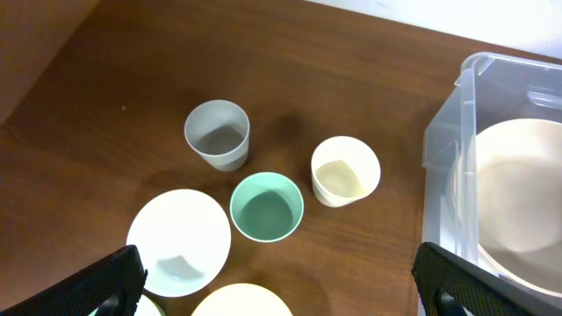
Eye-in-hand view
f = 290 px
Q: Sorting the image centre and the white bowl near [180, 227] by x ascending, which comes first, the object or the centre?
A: the object
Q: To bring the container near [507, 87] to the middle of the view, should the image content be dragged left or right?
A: left
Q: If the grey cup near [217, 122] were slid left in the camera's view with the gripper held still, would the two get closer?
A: no
